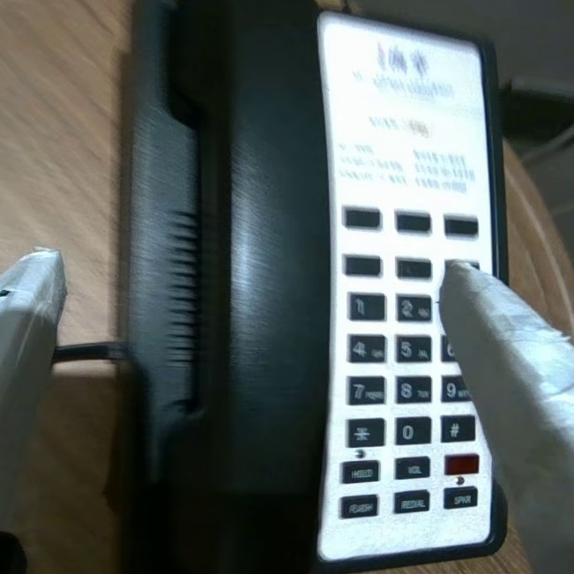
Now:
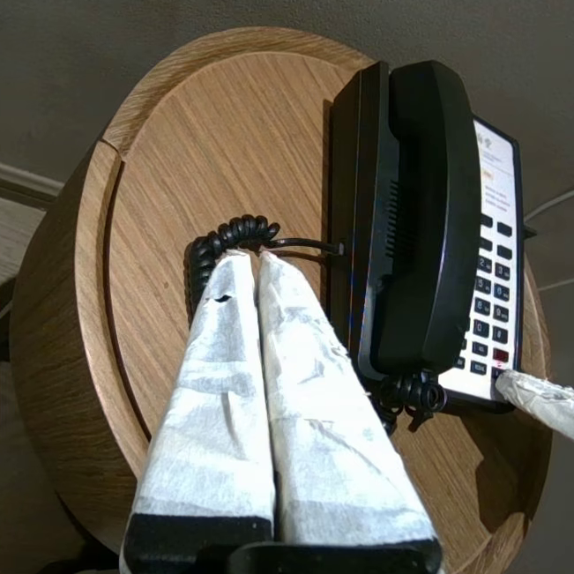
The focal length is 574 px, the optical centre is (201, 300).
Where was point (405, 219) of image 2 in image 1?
[195, 290]
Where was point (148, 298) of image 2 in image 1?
out of view
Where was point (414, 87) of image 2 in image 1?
[190, 13]
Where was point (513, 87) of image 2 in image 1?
out of view
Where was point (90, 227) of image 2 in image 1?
out of view
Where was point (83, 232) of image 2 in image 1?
out of view
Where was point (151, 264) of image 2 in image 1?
out of view
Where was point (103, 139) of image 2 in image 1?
out of view
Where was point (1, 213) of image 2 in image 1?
out of view
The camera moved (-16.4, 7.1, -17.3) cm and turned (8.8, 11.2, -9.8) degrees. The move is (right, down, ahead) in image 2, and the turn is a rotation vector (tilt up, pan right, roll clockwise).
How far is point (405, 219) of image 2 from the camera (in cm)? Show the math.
Same point in image 1: (195, 290)
Lens distortion: small
Corrected for the turn = (195, 290) rotated by (-8.8, -11.2, 9.8) degrees = (75, 368)
Disparity in x = 75 - 405 = -330 px
Pixels from centre = 75 - 201 = -126 px
Depth = (focal length * move right - pixels from centre * move ahead) / disparity = (574 * (-16.4) - (-126) * (-17.3)) / (-330) = (-9413.6 - 2179.8) / (-330) = -11593.4 / (-330) = 35.1 cm
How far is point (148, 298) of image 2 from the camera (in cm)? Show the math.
Same point in image 1: out of view, so can't triangulate
Depth ≈ 31.0 cm
